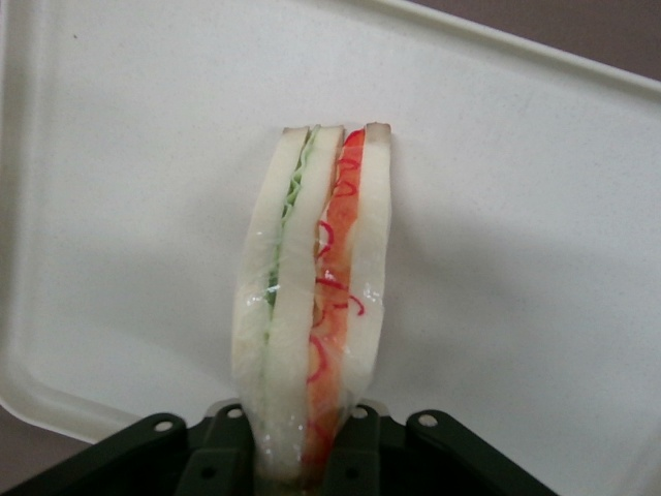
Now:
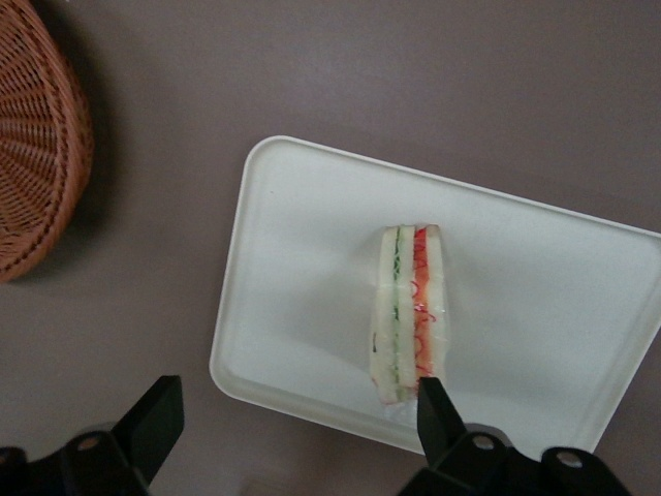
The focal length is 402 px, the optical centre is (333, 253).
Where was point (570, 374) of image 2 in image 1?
[614, 404]
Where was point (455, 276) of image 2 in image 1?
[419, 216]
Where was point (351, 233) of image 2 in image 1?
[227, 125]
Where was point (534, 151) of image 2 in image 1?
out of view
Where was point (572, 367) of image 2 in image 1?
[619, 392]
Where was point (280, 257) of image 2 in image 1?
[100, 171]
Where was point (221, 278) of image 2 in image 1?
[0, 208]
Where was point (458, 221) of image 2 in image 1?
[427, 106]
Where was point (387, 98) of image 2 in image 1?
out of view
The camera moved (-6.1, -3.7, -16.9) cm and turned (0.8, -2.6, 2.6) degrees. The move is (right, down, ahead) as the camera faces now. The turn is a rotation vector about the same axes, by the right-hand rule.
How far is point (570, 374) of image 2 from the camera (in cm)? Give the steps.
In image 1: (614, 404)
Lens distortion: small
With the camera's turn undone = (614, 404) rotated by (-0.8, 2.6, -2.6) degrees = (651, 402)
Disparity in x = 651 - 570 = 81 px
Pixels from centre = 651 - 333 = 318 px
Depth = (focal length × move right - pixels from centre × move ahead) / disparity = (402 × (-6.1) - 318 × (-16.9)) / 81 = (-2452.2 - (-5374.2)) / 81 = 2922 / 81 = 36.1 cm
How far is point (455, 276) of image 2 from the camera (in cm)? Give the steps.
In image 1: (419, 216)
Lens distortion: small
With the camera's turn undone = (419, 216) rotated by (-0.8, 2.6, -2.6) degrees = (436, 217)
Disparity in y = 217 - 276 = -59 px
Pixels from centre = 217 - 253 = -36 px
Depth = (focal length × move down - pixels from centre × move ahead) / disparity = (402 × (-3.7) - (-36) × (-16.9)) / (-59) = (-1487.4 - 608.4) / (-59) = -2095.8 / (-59) = 35.5 cm
